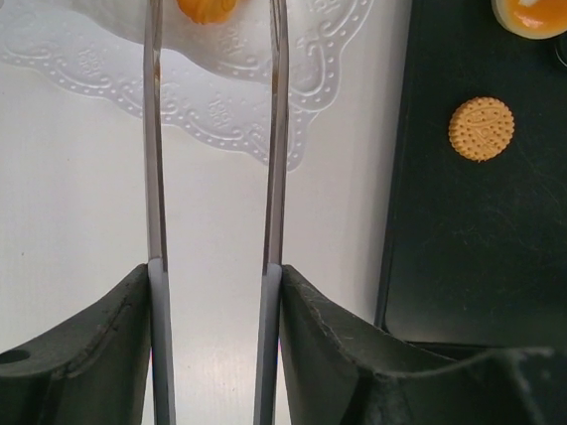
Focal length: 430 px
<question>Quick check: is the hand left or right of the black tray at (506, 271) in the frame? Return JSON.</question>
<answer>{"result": "left"}</answer>
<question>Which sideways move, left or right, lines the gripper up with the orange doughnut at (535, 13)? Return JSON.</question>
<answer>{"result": "right"}</answer>
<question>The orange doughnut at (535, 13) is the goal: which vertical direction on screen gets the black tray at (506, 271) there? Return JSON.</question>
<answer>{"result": "up"}</answer>
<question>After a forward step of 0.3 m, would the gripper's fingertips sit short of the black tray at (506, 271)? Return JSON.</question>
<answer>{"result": false}</answer>
